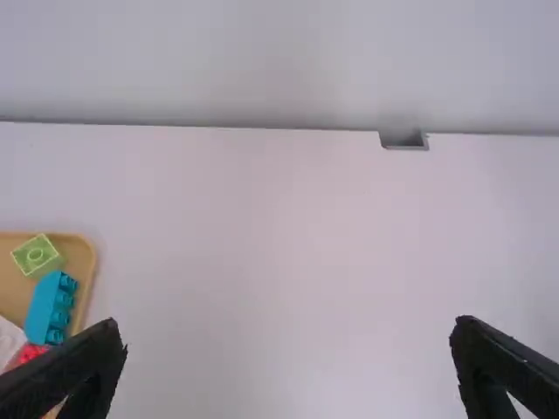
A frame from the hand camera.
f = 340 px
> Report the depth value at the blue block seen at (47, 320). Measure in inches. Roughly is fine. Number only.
11
